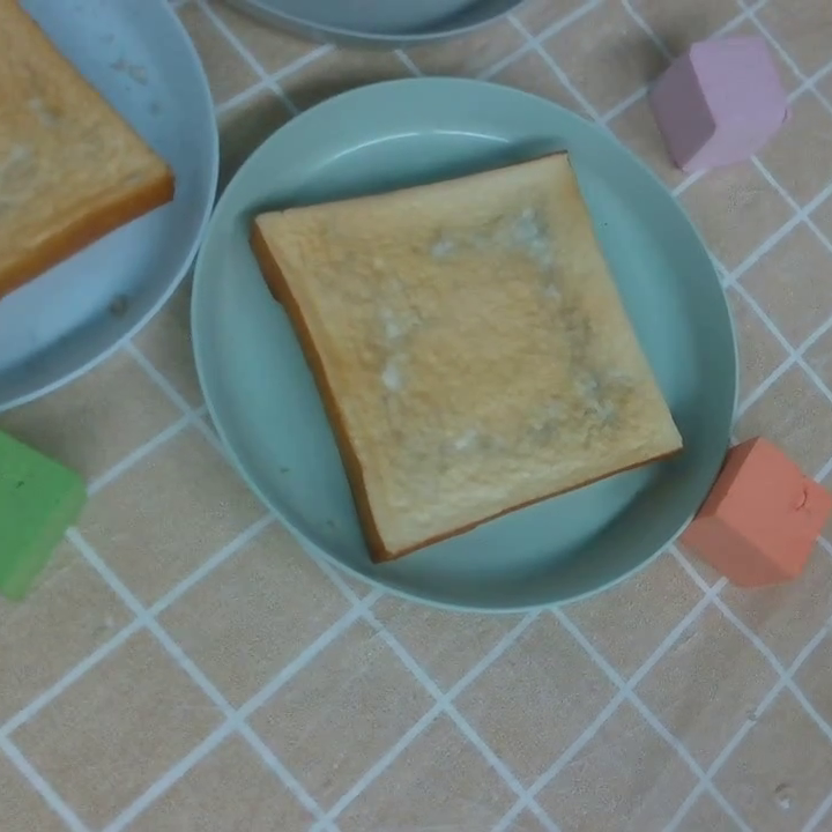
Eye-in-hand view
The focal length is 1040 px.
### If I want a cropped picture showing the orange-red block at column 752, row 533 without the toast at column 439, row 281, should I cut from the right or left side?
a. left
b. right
a

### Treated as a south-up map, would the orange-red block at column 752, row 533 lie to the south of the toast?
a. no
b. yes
a

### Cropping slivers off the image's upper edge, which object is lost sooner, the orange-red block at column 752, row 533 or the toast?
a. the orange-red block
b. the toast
b

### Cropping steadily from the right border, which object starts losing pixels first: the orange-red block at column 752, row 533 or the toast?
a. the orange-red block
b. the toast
a

